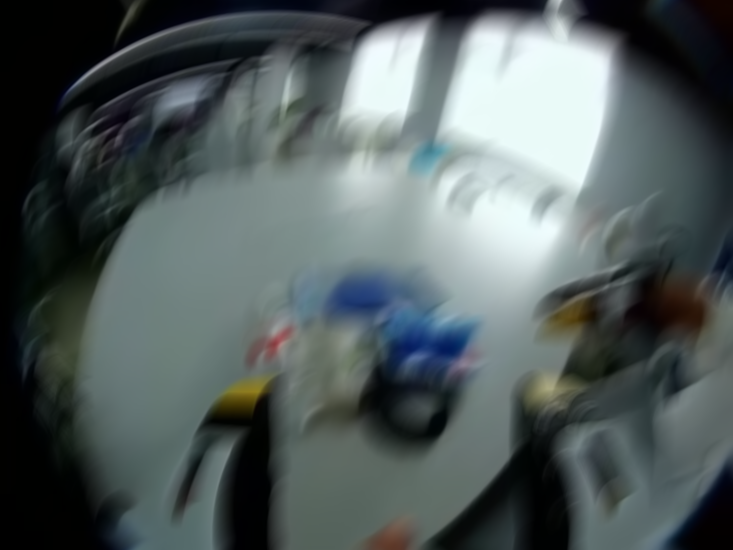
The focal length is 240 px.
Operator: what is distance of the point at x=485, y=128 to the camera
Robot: 209.3 cm or so.
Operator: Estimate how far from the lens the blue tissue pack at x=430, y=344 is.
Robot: Roughly 28.8 cm.
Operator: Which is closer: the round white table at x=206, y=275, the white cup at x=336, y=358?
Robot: The white cup, I think.
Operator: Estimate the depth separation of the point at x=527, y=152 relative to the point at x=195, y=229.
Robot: 143.8 cm farther.
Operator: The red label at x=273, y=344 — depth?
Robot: 22.6 cm.
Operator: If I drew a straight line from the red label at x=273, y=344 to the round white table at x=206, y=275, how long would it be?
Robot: Roughly 25.4 cm in a straight line.
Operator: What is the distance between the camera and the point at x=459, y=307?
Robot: About 41.1 cm from the camera.
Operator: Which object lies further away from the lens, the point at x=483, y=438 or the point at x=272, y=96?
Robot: The point at x=272, y=96 is farther.
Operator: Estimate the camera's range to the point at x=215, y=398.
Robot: About 20.6 cm from the camera.
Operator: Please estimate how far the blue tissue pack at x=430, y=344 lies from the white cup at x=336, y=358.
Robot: roughly 11.9 cm
